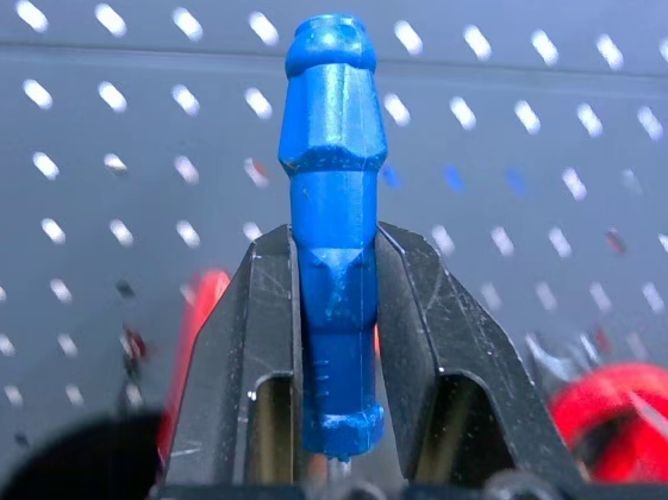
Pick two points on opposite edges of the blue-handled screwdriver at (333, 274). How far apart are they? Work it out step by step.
Actual size ≈ 8.9 cm
Edge pixels: (333, 16), (333, 455)
Size in the image = 455 - 16 = 439 px
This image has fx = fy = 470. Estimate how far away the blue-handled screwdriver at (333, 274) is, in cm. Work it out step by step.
Depth = focal length · actual size / size in the image = 470 · 8.9 / 439 = 9.5 cm
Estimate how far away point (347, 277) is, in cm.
8.8
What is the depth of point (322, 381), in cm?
8.9
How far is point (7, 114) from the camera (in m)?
0.17
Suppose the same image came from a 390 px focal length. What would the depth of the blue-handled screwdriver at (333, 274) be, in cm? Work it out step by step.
Depth = focal length · actual size / size in the image = 390 · 8.9 / 439 = 7.9 cm
